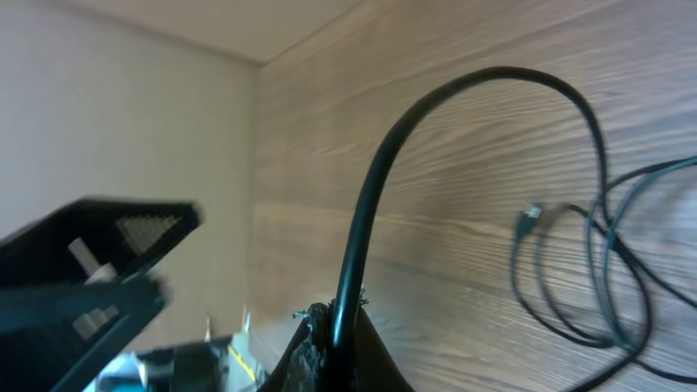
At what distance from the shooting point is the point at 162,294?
147 millimetres

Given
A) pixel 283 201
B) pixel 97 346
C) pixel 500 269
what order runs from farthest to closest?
pixel 283 201, pixel 500 269, pixel 97 346

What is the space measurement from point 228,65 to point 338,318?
3.250 feet

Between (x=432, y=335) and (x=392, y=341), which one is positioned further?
(x=392, y=341)

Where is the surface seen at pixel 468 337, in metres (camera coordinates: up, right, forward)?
(-0.175, 0.151, 0.432)

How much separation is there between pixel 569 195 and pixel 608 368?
0.16 m

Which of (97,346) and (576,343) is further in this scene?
(576,343)

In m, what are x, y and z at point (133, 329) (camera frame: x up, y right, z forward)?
(-0.055, -0.087, 0.144)

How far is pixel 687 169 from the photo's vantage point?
0.916ft

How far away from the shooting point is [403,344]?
0.52 metres

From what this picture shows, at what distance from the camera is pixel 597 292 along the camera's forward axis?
1.067 ft

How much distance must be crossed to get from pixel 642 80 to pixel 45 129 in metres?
1.00

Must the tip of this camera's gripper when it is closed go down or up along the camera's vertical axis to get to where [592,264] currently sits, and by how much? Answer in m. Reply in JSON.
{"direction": "down", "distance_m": 0.031}

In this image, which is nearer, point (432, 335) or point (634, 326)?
point (634, 326)

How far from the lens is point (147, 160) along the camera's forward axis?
2.781 ft

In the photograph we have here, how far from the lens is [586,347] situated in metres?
0.33

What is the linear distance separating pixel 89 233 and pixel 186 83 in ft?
2.51

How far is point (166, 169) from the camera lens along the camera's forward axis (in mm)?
872

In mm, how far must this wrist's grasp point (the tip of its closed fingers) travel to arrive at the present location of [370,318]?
514

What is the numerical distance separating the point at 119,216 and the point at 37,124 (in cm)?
72.8

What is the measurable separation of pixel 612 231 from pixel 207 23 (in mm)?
813

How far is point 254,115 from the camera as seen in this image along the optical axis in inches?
39.00

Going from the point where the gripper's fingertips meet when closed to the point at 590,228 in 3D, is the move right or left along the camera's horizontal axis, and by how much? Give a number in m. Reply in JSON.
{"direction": "right", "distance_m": 0.232}

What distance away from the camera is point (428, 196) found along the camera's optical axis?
0.49m

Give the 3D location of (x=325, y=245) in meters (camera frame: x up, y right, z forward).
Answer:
(-0.101, -0.040, 0.696)

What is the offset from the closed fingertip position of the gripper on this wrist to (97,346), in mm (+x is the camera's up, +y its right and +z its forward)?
(-26, -99, 45)

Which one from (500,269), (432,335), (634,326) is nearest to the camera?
(634,326)
